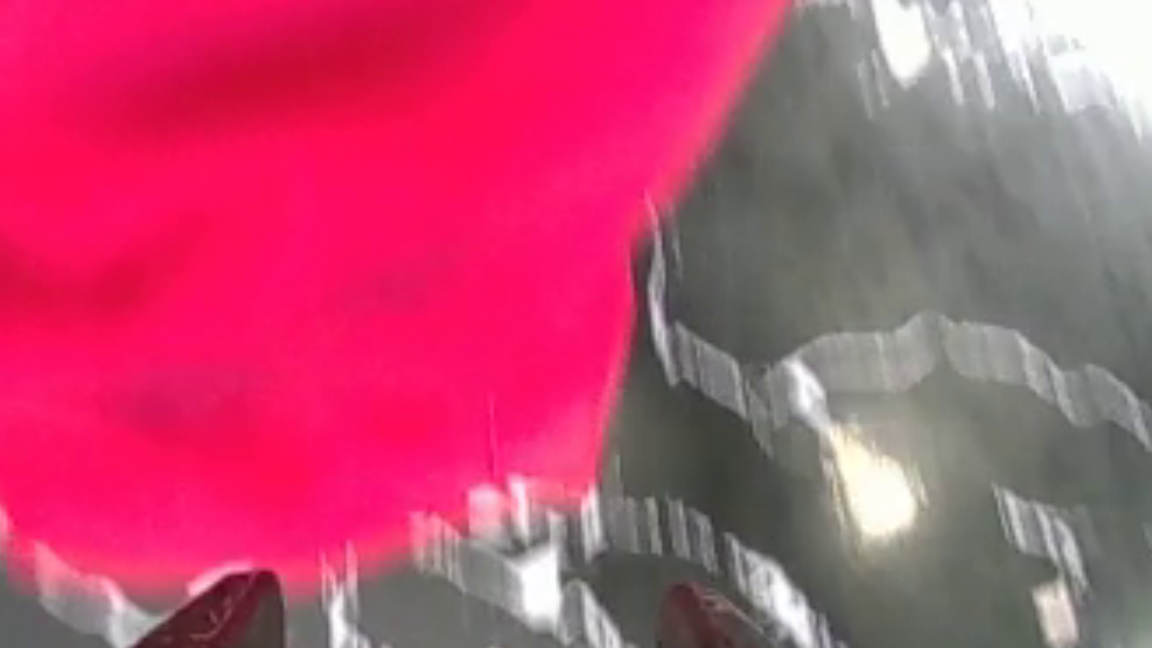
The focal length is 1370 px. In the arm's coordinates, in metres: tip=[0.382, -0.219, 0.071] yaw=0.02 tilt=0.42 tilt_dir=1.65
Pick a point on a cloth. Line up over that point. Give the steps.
Cloth: at (159, 26)
Going straight down, the gripper lands at: (485, 417)
Offset right in the image ≈ -0.038 m
Offset up in the image ≈ 0.057 m
Image right, in the arm's axes = (cos(yaw), sin(yaw)) = (cos(0.02), sin(0.02)) = (1.000, 0.020)
Image up, in the arm's axes = (-sin(yaw), cos(yaw)) = (-0.020, 1.000)
Move = offset right * image right + offset up * image up = -0.038 * (1.000, 0.020) + 0.057 * (-0.020, 1.000) = (-0.039, 0.056) m
Target = tip + move = (0.382, -0.219) + (-0.039, 0.056) = (0.343, -0.163) m
Distance to move = sqrt((-0.039)^2 + 0.056^2) = 0.068 m
Lined up before the move (within 0.02 m)? 0.068 >= 0.02, so no
